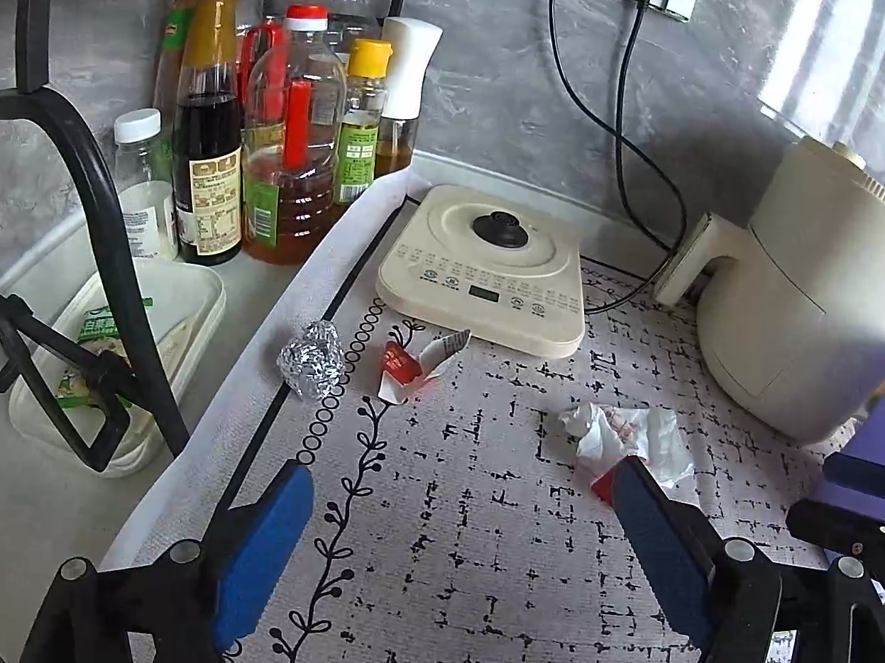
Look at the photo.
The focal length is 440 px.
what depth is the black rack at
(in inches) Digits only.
4
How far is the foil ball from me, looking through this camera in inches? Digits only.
9
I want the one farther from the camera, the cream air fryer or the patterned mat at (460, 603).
cream air fryer
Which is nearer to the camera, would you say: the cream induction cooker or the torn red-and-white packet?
torn red-and-white packet
